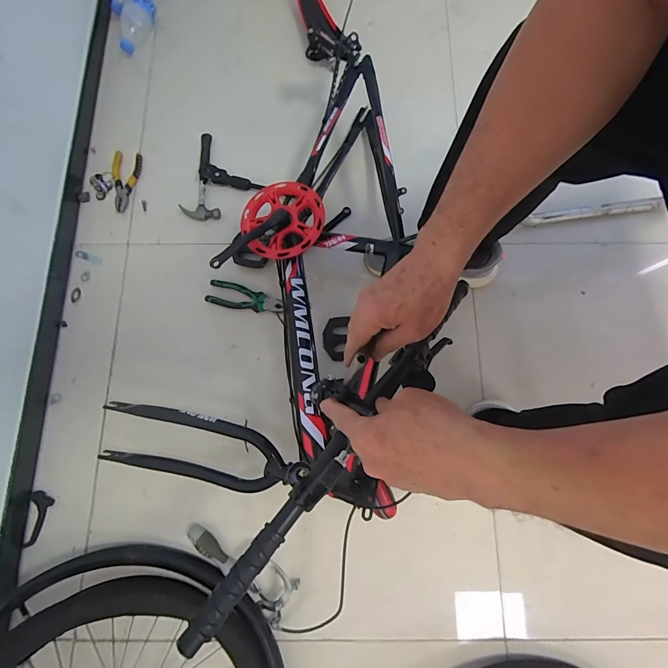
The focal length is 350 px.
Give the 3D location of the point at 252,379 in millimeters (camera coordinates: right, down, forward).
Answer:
(-179, 100, 765)

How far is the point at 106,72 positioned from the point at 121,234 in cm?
37.4

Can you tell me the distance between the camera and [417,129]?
1044 mm

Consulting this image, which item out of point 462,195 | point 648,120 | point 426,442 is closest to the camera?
point 426,442

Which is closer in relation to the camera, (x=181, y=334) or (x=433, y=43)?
(x=181, y=334)

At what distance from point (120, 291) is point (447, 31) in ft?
3.765

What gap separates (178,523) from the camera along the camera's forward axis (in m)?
0.690

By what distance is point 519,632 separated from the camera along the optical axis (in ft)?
2.161

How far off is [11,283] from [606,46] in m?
0.894

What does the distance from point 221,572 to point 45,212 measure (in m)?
0.802

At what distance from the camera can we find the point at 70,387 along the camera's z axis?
2.375ft

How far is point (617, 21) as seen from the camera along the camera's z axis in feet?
0.741

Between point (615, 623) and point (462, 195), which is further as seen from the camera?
point (615, 623)

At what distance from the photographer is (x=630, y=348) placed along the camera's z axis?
78.3 centimetres

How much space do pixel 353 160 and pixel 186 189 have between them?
1.338 ft

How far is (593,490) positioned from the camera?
0.202 m

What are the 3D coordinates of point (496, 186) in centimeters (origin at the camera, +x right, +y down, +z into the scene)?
(13.7, -12.4, 29.5)

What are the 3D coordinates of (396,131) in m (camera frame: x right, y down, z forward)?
(0.184, -0.596, 1.031)

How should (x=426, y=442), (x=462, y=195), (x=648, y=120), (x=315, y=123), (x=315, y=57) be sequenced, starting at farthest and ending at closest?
(x=315, y=123) → (x=315, y=57) → (x=648, y=120) → (x=462, y=195) → (x=426, y=442)

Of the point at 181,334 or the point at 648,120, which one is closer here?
the point at 648,120

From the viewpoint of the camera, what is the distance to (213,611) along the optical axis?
1.106ft

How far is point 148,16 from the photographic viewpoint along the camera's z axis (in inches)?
34.73

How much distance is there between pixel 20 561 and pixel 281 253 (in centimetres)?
74.3
